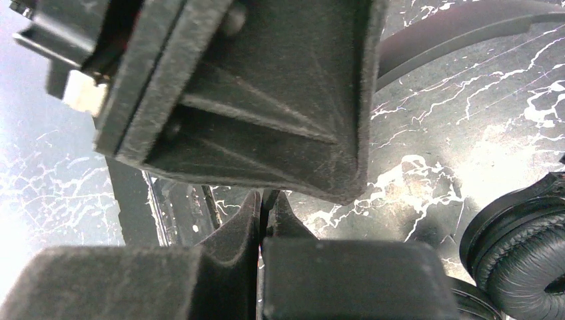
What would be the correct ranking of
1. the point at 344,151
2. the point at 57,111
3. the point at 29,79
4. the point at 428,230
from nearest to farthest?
the point at 344,151
the point at 428,230
the point at 57,111
the point at 29,79

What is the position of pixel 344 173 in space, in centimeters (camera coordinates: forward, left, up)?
(9.6, -2.0, -0.4)

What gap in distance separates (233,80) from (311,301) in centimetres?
5.1

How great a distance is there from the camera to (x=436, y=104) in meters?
0.276

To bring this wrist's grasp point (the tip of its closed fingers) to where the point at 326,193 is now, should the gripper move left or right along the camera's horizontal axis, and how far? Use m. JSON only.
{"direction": "right", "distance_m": 0.023}

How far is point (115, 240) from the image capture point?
1.158ft

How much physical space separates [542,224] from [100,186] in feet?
1.418

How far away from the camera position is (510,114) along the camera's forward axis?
0.845ft

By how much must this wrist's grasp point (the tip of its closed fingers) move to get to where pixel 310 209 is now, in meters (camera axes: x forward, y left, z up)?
(0.144, -0.035, -0.030)

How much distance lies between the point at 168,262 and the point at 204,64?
0.146 feet

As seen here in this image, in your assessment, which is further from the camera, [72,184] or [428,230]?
[72,184]

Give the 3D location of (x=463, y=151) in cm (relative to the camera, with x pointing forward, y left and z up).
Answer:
(26.3, -16.6, 1.1)

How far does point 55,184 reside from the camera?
39.6 centimetres

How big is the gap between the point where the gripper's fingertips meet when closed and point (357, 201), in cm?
15.7

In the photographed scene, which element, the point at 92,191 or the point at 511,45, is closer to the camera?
the point at 511,45

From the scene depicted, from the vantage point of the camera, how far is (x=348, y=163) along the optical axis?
0.092 m

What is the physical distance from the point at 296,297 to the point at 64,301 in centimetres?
2.4

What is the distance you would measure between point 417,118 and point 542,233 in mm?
157

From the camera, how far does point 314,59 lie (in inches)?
2.61

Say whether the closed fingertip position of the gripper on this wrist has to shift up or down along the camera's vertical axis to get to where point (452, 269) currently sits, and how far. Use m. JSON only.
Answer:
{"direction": "down", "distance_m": 0.075}

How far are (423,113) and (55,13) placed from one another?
0.288 m

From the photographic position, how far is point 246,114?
67 millimetres

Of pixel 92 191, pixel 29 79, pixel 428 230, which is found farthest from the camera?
pixel 29 79

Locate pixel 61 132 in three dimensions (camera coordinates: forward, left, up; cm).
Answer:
(41.0, 31.8, 4.4)

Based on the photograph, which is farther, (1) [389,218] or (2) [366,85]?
(1) [389,218]

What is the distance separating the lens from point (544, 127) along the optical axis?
0.817ft

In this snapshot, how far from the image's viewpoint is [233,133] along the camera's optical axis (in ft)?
0.263
